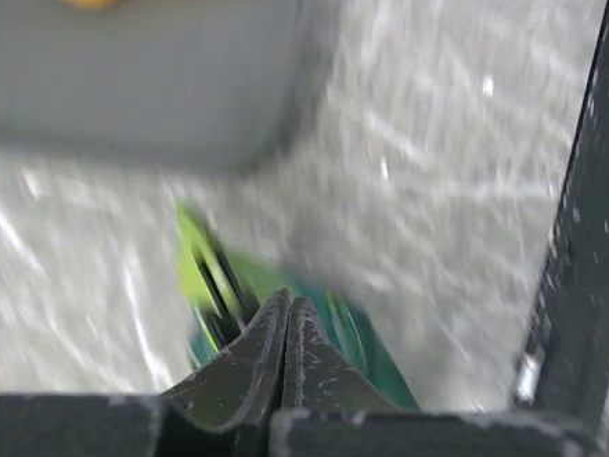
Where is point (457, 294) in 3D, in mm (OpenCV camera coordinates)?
(114, 49, 401)

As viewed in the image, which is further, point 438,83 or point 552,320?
point 438,83

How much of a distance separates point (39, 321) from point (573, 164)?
439mm

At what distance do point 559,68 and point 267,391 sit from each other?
0.43 metres

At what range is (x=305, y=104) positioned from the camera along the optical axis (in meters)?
0.45

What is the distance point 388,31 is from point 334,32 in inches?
1.76

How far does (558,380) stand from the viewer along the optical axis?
1.242ft

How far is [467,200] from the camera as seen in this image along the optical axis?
41.4 centimetres

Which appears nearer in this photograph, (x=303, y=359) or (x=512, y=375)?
(x=303, y=359)

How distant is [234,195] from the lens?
439mm

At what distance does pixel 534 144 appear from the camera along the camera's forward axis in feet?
1.36

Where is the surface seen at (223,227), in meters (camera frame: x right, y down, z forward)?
(-0.064, 0.000, 0.435)

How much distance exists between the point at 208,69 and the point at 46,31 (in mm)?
158

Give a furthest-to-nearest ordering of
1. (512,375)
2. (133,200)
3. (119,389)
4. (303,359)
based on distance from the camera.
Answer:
(133,200) > (119,389) > (512,375) > (303,359)

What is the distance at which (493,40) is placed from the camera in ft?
1.43

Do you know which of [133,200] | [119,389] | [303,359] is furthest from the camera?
[133,200]

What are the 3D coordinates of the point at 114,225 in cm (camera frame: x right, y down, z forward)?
(-15.6, -0.3, 44.7)

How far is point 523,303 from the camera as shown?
39.4 centimetres

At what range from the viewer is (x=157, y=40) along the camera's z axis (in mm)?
475

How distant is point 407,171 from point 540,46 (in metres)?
0.15

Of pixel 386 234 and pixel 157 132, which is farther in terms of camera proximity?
pixel 157 132

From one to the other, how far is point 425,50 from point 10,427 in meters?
0.45

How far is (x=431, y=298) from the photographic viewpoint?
40.3 cm
